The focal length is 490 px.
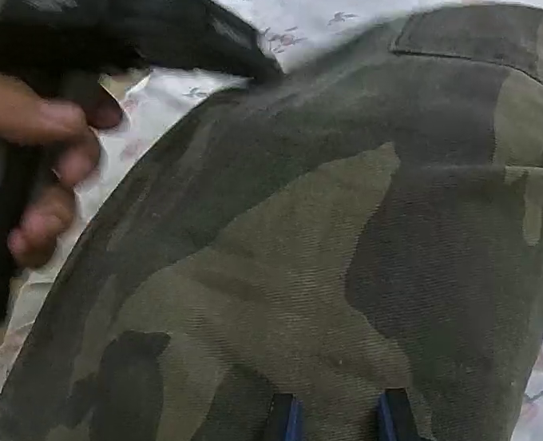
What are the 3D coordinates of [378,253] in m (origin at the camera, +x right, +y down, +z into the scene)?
(0.029, 0.009, 0.130)

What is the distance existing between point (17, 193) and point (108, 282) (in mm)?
49

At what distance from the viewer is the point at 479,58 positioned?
159 mm

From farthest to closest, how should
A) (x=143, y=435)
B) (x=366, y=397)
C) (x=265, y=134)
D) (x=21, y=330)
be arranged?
1. (x=21, y=330)
2. (x=265, y=134)
3. (x=143, y=435)
4. (x=366, y=397)

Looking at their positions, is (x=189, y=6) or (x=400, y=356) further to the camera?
(x=189, y=6)

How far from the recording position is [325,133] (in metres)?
0.159

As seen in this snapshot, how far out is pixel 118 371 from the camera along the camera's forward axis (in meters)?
0.147

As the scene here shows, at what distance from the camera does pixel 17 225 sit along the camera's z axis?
0.139m

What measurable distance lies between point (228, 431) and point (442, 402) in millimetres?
56

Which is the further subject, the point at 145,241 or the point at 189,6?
the point at 145,241

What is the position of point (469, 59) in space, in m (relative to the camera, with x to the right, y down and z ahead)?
(0.069, -0.060, 0.160)

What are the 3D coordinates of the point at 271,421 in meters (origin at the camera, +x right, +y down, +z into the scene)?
(-0.001, 0.043, 0.101)

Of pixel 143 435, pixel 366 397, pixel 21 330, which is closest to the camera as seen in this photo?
pixel 366 397

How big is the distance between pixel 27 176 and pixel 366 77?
0.388ft

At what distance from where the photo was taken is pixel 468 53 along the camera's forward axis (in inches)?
6.41

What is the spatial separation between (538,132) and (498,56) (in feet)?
0.121

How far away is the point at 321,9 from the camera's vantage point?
35.8 cm

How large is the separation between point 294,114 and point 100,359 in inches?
4.18

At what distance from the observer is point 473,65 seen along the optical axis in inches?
6.23

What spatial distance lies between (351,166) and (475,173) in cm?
3.7

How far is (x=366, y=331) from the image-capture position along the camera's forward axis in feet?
0.396

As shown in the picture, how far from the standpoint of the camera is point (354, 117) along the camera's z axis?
15.9 cm
